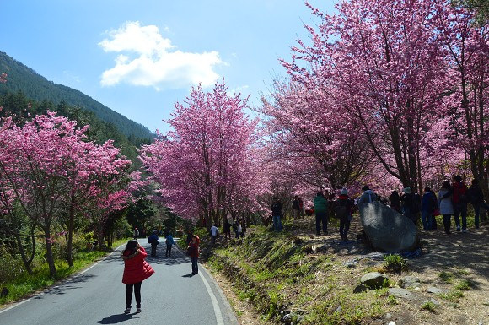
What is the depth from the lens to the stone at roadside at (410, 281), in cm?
626.2
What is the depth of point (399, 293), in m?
5.72
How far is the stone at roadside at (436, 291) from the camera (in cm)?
577.3
